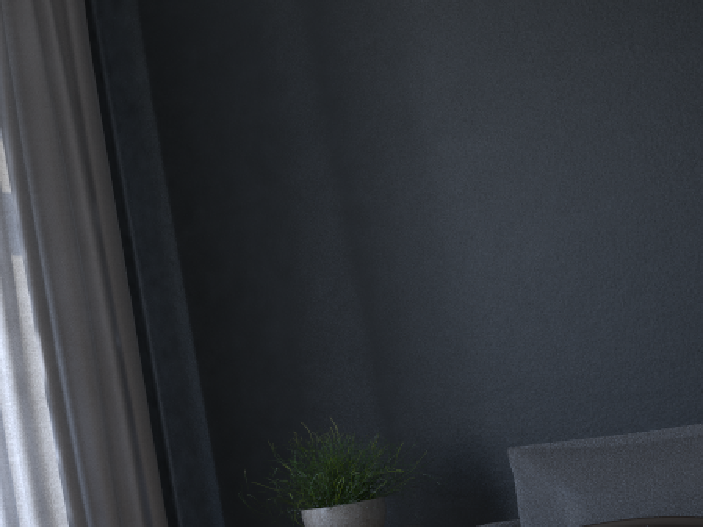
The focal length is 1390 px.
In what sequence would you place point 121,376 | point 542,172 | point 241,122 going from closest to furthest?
point 542,172 → point 121,376 → point 241,122

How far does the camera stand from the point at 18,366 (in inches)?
155

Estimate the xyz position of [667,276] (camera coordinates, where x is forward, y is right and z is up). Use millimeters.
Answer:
(3777, 826, -37)

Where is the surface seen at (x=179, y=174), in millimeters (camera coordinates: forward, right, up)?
(4666, -579, 300)

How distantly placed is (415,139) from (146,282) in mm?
1132

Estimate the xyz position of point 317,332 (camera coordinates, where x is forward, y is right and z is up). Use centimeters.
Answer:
(436, -11, -22)

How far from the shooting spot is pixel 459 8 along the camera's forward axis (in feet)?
13.5

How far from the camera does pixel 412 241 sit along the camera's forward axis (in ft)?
13.7

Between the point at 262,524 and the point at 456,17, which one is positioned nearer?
the point at 456,17

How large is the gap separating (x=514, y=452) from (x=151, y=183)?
1.72 metres

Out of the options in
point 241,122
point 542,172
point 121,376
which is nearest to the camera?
point 542,172

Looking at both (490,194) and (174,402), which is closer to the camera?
(490,194)

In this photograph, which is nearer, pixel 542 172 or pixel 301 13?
pixel 542 172

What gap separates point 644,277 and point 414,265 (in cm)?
70

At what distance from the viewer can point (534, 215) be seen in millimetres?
3982

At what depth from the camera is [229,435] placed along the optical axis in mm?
4545

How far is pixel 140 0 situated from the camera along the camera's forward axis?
4.76m

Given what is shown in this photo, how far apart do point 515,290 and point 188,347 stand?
47.5 inches

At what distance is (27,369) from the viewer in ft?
12.9

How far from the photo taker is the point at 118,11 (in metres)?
4.82

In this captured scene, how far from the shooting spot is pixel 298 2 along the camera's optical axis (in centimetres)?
441

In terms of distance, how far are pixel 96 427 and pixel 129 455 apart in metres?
0.15

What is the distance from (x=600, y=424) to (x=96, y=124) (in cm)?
182
